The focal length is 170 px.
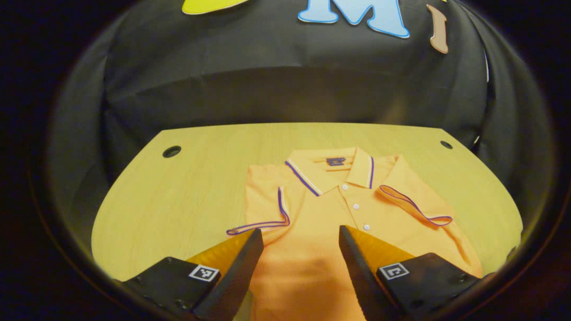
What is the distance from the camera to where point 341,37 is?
1.034ft

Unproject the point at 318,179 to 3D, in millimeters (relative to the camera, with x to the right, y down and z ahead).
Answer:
(52, 35, 266)

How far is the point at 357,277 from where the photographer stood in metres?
0.076

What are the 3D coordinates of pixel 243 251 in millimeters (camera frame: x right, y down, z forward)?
(-32, 75, 104)

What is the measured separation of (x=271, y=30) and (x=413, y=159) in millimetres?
513

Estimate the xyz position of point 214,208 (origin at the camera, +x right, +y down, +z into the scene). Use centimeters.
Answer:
(-11.0, 8.4, 23.4)

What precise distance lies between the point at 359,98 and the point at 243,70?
1.111 ft

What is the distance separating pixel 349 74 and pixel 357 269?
18.97 inches

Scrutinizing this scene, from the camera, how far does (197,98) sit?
0.426 m

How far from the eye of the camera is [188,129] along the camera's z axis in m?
0.452

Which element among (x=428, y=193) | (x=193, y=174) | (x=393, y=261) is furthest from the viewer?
(x=193, y=174)

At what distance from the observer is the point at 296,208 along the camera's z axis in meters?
0.222

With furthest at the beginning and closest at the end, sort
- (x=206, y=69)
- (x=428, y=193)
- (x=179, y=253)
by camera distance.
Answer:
(x=206, y=69) → (x=428, y=193) → (x=179, y=253)

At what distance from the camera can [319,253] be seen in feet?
0.561

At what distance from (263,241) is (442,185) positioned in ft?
1.173

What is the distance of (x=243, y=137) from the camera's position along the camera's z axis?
0.396 meters

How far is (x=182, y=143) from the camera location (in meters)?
0.389

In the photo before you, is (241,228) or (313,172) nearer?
(241,228)

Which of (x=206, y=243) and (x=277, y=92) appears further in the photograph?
(x=277, y=92)

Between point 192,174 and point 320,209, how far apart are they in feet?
0.810

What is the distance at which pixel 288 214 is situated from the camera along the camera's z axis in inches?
8.26

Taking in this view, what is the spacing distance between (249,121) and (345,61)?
33.8 centimetres

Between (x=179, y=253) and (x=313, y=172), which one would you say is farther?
(x=313, y=172)
